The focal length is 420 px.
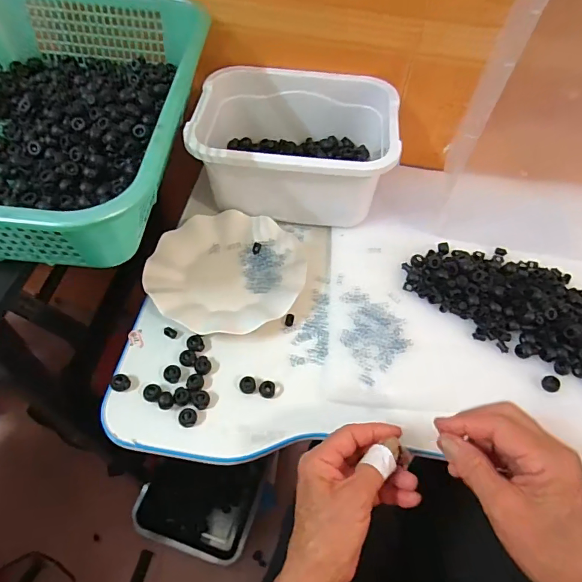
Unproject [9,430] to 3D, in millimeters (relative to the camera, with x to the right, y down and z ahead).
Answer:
(-731, 362, 1081)

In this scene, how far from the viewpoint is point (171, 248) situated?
0.515 m

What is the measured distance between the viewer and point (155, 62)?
0.547 m

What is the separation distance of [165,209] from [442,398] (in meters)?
0.531

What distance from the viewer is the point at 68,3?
0.522 metres

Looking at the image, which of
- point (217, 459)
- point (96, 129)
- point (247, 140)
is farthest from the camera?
point (247, 140)

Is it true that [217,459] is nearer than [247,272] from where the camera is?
Yes

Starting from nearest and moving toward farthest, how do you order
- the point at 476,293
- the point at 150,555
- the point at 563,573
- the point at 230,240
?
the point at 563,573, the point at 476,293, the point at 230,240, the point at 150,555

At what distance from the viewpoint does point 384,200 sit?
0.582 m

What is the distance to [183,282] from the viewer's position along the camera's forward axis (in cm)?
50.0

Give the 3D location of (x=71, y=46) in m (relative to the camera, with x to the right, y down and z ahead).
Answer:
(-0.294, -0.327, 0.557)

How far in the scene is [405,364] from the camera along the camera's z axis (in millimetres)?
461

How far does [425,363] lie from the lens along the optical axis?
46.3cm

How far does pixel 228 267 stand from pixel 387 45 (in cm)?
36.9

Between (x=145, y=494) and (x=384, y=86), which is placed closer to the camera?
(x=384, y=86)

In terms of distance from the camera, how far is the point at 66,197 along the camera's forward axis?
0.417 metres

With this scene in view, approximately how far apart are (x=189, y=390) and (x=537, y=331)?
392 millimetres

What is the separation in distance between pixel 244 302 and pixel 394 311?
17.7 centimetres

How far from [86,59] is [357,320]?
19.27 inches

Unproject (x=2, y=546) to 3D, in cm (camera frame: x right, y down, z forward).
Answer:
(-74.6, 66.2, 107.9)

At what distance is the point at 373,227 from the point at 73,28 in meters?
0.470

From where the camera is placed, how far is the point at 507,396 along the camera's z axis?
0.465 meters

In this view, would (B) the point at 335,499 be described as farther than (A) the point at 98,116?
No
